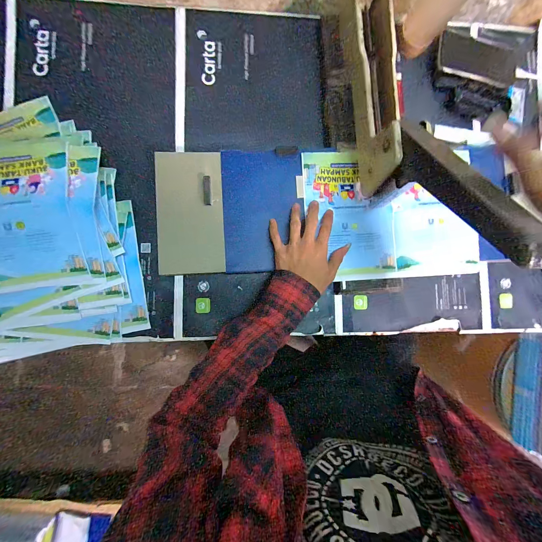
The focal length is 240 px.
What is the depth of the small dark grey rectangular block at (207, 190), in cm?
39.4
